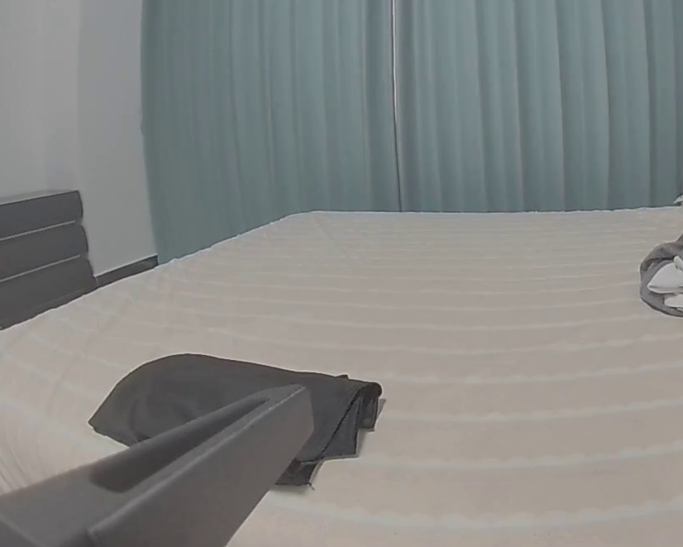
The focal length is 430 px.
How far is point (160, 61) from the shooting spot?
241.3 centimetres

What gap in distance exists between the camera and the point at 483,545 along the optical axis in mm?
325

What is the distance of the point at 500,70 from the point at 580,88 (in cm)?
37.3

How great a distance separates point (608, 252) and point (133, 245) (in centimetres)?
257.4

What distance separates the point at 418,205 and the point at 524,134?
1.992ft

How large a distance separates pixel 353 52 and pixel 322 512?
6.475 feet

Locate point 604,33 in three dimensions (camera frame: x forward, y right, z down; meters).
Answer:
(1.404, 1.087, -1.021)

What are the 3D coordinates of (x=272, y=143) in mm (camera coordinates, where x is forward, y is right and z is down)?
(2248, -380, -653)

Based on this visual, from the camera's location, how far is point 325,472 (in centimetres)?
44.2

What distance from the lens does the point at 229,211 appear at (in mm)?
2493

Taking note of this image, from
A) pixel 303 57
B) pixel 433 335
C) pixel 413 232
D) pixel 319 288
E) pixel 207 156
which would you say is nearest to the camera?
pixel 433 335

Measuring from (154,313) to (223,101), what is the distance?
173.6cm

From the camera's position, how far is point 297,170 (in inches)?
87.97

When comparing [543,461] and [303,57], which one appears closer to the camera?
[543,461]

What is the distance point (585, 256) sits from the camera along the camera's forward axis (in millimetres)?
936

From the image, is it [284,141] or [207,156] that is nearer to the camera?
[284,141]

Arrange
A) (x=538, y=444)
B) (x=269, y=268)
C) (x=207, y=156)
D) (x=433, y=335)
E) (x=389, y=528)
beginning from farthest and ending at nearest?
(x=207, y=156) > (x=269, y=268) > (x=433, y=335) > (x=538, y=444) > (x=389, y=528)

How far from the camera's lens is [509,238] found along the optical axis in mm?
1188

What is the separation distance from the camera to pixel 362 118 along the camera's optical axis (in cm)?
200.2

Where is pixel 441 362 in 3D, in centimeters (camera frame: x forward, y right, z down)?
(61.0, 13.5, 12.8)

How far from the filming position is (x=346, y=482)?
427 millimetres

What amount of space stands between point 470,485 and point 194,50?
100.88 inches

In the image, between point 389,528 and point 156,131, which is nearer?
point 389,528
